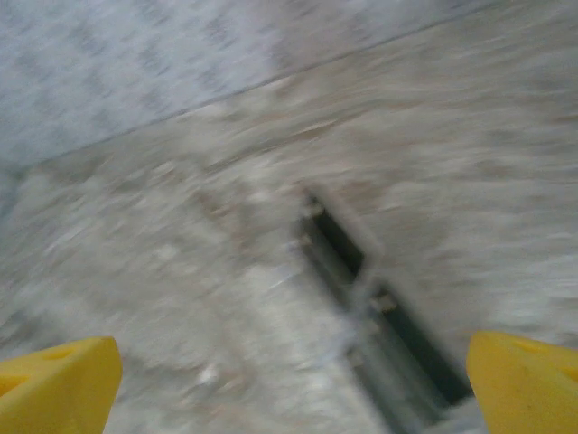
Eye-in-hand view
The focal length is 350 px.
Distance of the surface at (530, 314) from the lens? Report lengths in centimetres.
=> Approx. 28.7 cm
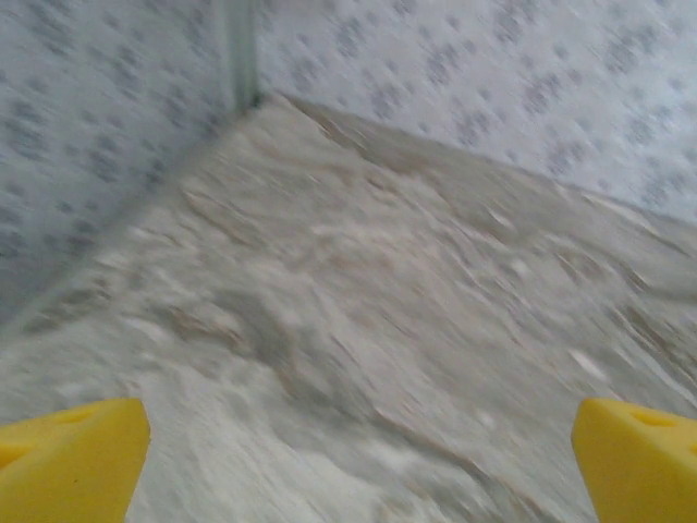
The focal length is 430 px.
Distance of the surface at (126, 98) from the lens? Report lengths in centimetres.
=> Approx. 41.9 cm
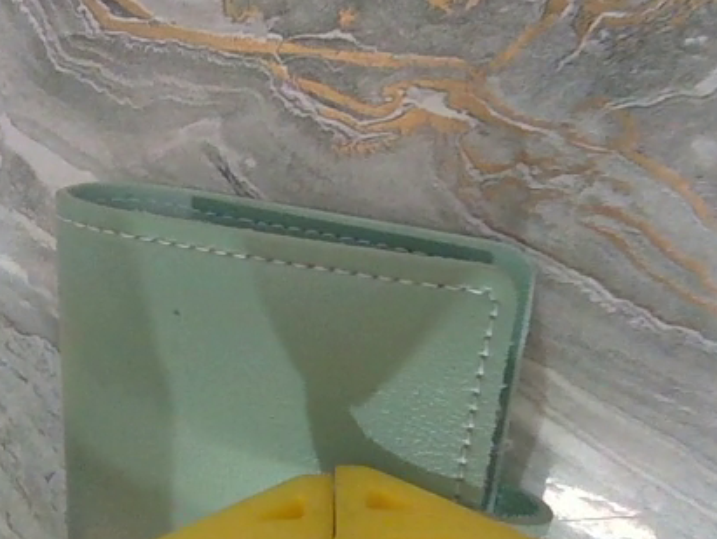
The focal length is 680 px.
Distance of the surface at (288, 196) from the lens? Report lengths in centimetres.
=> Approx. 11.4 cm
